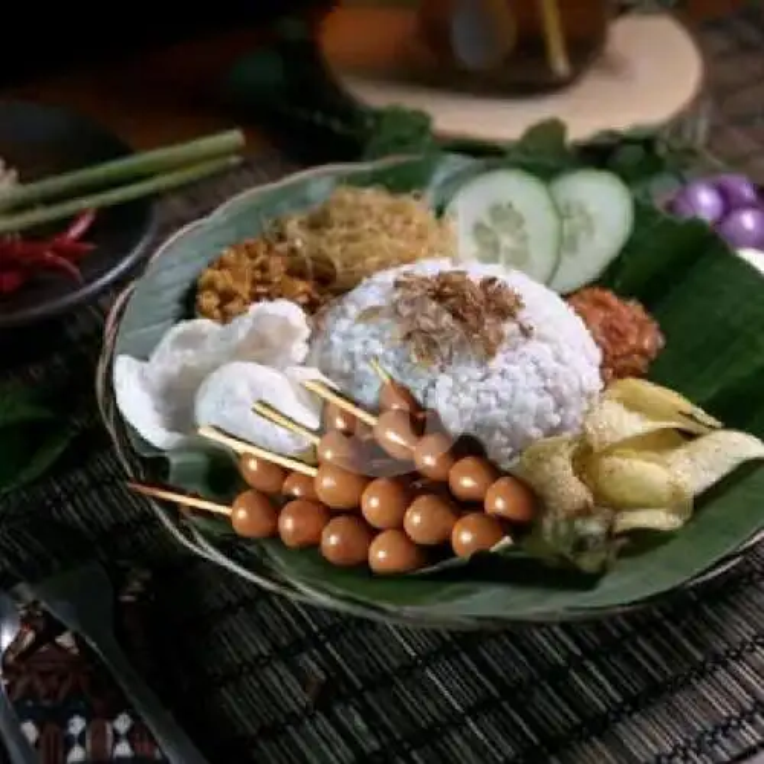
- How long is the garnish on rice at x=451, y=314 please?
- 6.8 cm
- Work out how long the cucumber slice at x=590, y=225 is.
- 6.1 cm
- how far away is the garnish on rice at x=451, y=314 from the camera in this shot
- 103.5 cm
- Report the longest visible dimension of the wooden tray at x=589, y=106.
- 22.0 cm
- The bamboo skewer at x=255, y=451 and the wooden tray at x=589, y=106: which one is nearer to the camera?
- the bamboo skewer
